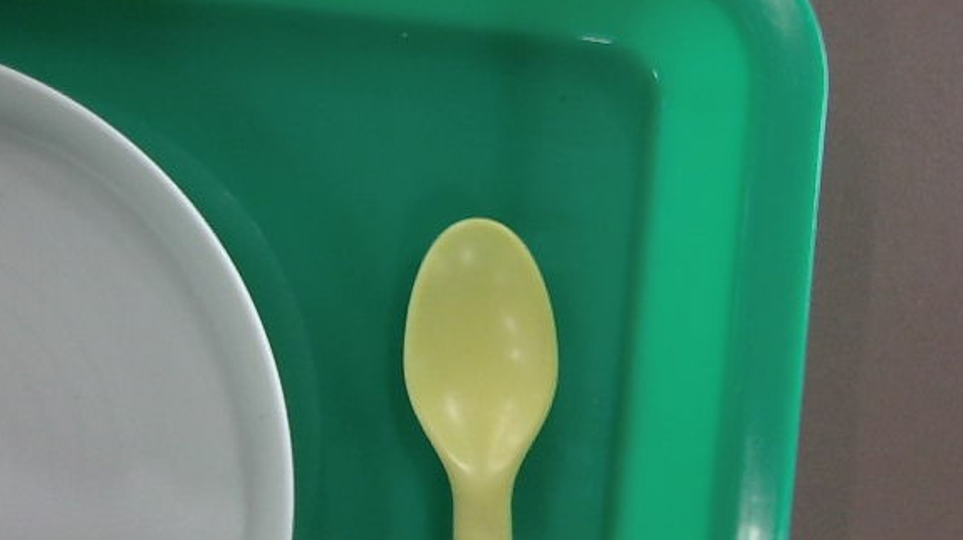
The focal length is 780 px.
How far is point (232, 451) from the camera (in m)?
0.168
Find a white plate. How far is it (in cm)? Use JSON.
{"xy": [93, 431], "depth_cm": 17.0}
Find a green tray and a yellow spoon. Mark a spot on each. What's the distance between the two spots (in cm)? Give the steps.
Green tray: pixel (361, 52), depth ≈ 17.9 cm
Yellow spoon: pixel (480, 342), depth ≈ 16.3 cm
Difference in the image plane ≈ 6.9 cm
Depth difference = 17.9 − 16.3 = 1.6 cm
Straight-line distance = √(difference in the image plane² + depth difference²) = √(6.9² + 1.6²) = 7.1 cm
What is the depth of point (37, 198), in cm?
17.0
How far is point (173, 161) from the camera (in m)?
0.178
